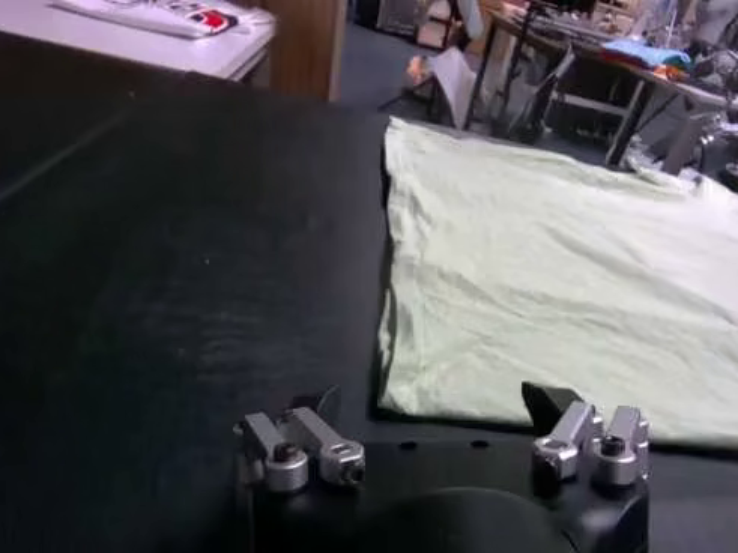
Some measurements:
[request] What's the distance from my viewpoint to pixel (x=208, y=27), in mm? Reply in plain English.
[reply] The camera sees pixel (x=208, y=27) at a depth of 770 millimeters.
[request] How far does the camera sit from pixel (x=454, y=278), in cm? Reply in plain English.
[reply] Pixel (x=454, y=278) appears at a camera distance of 33.3 centimeters.
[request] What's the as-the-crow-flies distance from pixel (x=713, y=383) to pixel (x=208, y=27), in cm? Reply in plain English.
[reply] As the crow flies, pixel (x=713, y=383) to pixel (x=208, y=27) is 79.9 centimeters.
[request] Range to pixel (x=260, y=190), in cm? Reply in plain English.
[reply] Along the camera's viewing axis, pixel (x=260, y=190) is 39.3 centimeters out.
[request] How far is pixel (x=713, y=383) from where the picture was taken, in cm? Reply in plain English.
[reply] The z-distance from the camera to pixel (x=713, y=383) is 29.0 centimeters.
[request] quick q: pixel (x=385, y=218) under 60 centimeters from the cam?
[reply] Yes
